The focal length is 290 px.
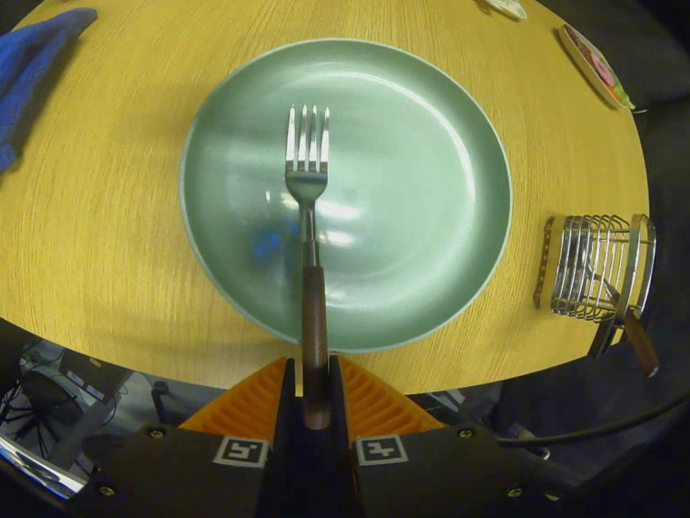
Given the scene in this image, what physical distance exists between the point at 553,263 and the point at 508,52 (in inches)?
10.81

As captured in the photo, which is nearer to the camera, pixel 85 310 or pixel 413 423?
pixel 413 423

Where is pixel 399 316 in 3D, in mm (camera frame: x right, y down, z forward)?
(34, 42, 179)

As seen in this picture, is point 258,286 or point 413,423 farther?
point 258,286

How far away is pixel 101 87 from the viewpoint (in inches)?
4.90

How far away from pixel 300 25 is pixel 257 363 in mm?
295

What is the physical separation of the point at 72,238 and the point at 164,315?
0.325 feet

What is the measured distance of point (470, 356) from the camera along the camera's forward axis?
0.741 ft

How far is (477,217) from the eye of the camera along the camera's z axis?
0.191 metres

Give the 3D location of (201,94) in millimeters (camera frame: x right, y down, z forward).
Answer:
(-95, -127, 150)

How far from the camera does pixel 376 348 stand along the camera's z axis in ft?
0.520

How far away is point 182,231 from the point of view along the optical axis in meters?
0.161

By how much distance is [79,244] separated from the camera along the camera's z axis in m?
0.141

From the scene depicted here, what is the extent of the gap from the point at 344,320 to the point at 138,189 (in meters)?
0.163

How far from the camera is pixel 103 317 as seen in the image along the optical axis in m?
0.150

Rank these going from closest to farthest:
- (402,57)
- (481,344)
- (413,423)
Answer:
(413,423)
(402,57)
(481,344)

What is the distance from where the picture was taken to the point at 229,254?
0.156 metres

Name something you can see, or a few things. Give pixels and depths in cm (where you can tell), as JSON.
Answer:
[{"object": "green plate", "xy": [445, 124], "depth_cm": 17.8}, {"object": "fork", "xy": [309, 179], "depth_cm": 15.9}, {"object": "wooden table", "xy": [119, 206], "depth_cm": 14.7}, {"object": "wire cutlery holder", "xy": [590, 265]}]
